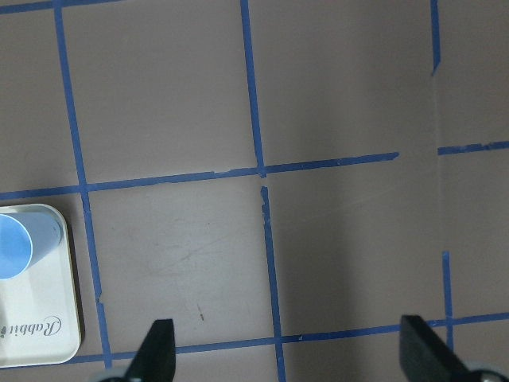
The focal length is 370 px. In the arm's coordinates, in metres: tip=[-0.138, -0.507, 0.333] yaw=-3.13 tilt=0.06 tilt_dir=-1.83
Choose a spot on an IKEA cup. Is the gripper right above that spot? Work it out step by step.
IKEA cup: pixel (30, 235)
Going straight down, the gripper lands at: (264, 221)
Offset right in the picture ≈ -0.268 m
Offset up in the picture ≈ 0.002 m
Picture right, in the arm's axes = (cos(yaw), sin(yaw)) = (cos(-3.13), sin(-3.13)) = (-1.000, -0.012)
Picture up, in the arm's axes = (-sin(yaw), cos(yaw)) = (0.012, -1.000)
Move = offset right * picture right + offset up * picture up = -0.268 * (-1.000, -0.012) + 0.002 * (0.012, -1.000) = (0.268, 0.001) m
Goal = tip + move = (-0.138, -0.507) + (0.268, 0.001) = (0.130, -0.506) m
Distance to move = sqrt(0.268^2 + 0.001^2) = 0.268 m
Lined up (within 0.02 m)? 0.268 >= 0.02, so no
